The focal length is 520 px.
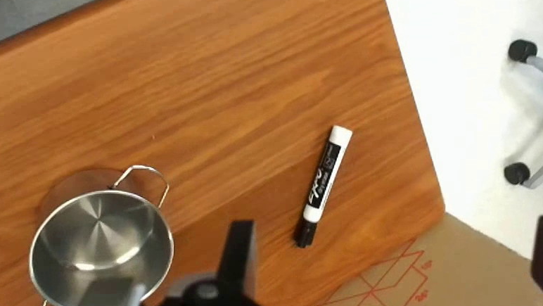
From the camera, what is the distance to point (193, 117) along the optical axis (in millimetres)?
436

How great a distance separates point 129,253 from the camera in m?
0.437

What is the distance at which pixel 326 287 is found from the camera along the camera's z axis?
0.527 m

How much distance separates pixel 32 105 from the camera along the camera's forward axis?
1.291ft

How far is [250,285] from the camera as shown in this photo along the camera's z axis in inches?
5.55

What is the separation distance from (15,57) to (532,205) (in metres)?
1.593

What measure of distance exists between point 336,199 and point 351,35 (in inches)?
6.21

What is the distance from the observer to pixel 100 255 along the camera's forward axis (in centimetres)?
43.2

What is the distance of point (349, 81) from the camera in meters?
0.477

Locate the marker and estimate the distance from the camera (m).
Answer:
(323, 186), 0.482 m

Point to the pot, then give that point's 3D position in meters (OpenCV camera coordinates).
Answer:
[100, 246], at (-0.140, 0.077, 0.430)

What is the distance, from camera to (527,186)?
1502mm

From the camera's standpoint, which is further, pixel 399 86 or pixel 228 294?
pixel 399 86

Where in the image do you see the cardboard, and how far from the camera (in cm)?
(463,291), 48.2 cm

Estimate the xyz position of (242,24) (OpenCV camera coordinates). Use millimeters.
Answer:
(-23, -104, 430)

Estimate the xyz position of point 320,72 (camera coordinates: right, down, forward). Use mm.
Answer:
(44, -72, 465)

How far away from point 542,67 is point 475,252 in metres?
1.018

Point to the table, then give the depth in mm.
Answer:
[210,92], 436 mm

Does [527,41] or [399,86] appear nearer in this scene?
[399,86]

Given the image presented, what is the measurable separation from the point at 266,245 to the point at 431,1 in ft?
3.298

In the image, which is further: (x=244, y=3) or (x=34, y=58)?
(x=244, y=3)
